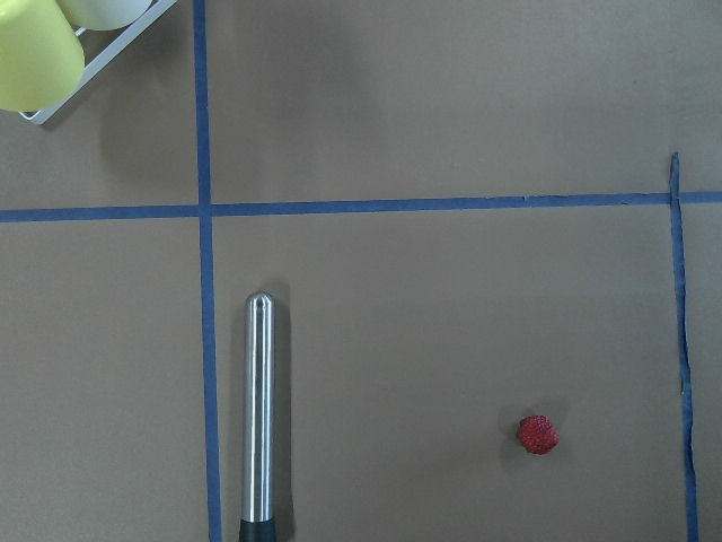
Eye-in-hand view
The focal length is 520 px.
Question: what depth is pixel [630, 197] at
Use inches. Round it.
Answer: 18 in.

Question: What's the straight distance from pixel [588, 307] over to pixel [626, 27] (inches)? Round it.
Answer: 10 in.

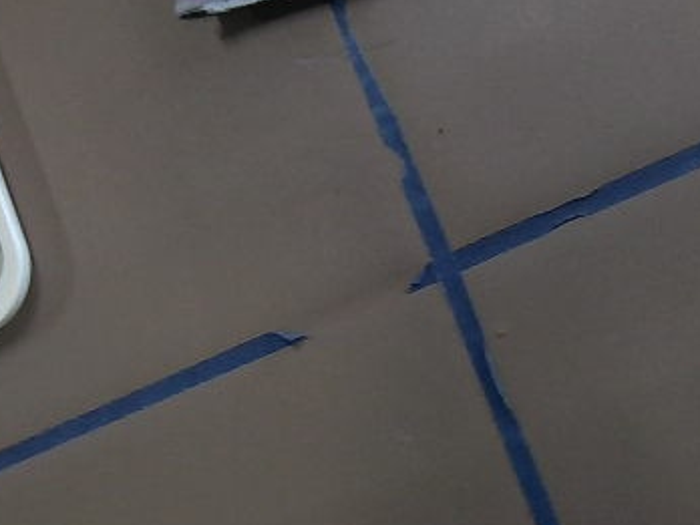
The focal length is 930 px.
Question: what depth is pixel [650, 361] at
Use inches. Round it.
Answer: 15 in.

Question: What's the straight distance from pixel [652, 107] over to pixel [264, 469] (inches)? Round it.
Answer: 9 in.

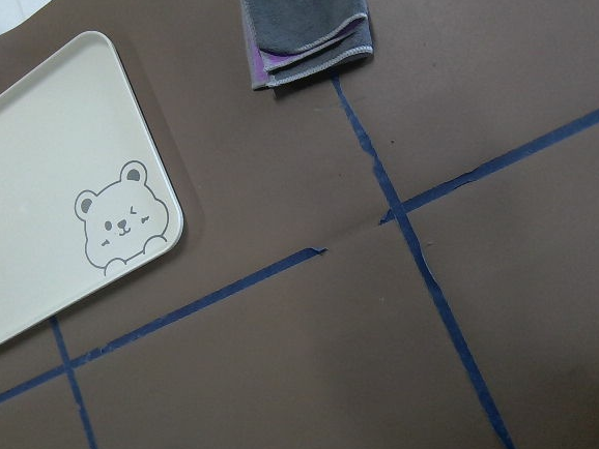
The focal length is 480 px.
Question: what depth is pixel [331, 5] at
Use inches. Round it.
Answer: 17 in.

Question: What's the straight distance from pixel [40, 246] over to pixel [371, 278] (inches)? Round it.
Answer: 15 in.

